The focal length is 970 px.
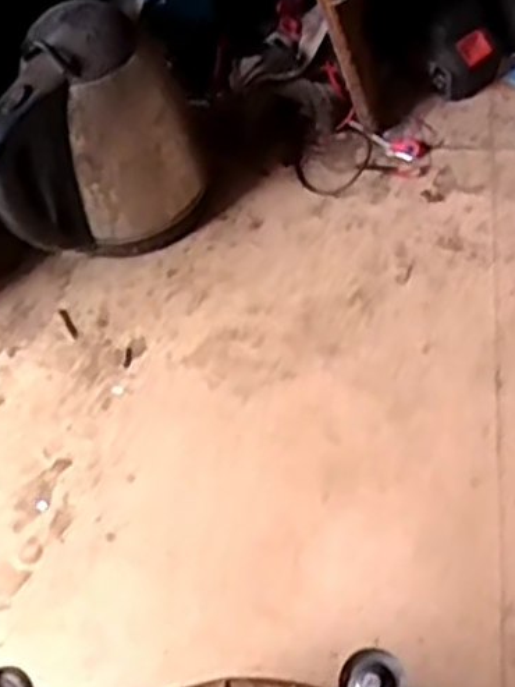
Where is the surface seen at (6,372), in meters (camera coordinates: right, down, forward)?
(-0.214, 0.021, 0.883)

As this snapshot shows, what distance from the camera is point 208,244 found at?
0.928m

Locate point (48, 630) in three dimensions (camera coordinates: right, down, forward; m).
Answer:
(-0.148, 0.200, 0.771)

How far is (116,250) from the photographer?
0.929m

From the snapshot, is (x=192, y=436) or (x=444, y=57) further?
(x=444, y=57)

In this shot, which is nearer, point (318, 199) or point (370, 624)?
point (370, 624)

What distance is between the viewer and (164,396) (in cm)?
85.4

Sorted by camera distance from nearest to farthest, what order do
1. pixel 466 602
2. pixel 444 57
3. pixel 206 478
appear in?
pixel 466 602 → pixel 206 478 → pixel 444 57

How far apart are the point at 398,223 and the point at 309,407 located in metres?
0.206

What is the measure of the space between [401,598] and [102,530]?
23.5 centimetres

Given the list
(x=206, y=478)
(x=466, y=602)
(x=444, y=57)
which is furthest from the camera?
(x=444, y=57)

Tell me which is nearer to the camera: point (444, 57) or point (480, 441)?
point (480, 441)

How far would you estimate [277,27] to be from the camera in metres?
0.981

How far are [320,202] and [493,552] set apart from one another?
0.363m

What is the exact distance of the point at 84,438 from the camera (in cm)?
84.1

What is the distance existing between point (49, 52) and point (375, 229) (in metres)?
0.341

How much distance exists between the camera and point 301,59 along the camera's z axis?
37.43 inches

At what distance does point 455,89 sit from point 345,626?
20.57 inches

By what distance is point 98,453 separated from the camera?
2.734 ft

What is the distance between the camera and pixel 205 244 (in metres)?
0.930

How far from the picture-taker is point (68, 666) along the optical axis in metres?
0.756

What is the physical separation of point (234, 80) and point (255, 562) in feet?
1.575

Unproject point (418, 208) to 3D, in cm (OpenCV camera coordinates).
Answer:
(15.4, -12.8, 91.8)
